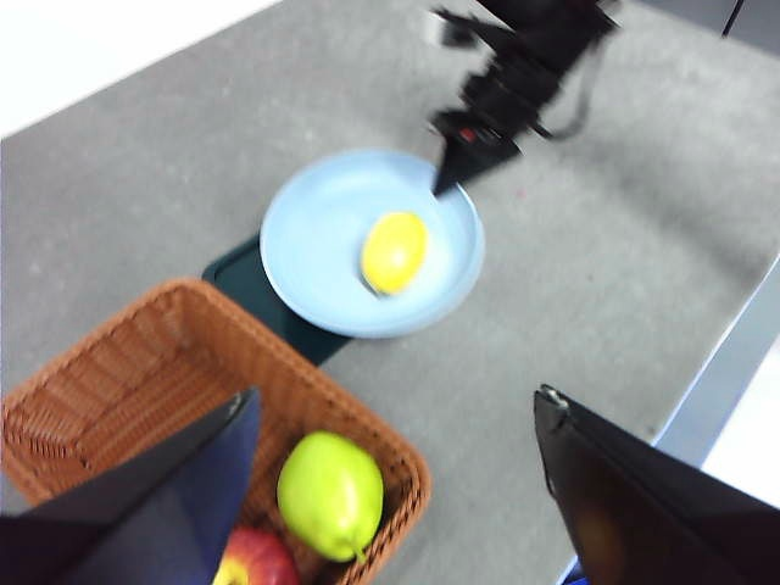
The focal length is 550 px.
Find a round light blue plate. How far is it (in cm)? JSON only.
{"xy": [318, 222], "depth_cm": 60.0}
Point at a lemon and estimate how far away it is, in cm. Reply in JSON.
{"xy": [396, 243], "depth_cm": 53.2}
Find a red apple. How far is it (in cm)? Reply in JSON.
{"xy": [256, 560], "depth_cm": 34.1}
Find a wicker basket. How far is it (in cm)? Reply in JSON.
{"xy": [168, 358], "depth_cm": 49.9}
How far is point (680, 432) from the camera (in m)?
0.467
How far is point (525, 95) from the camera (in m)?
0.461
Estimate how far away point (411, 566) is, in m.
0.408
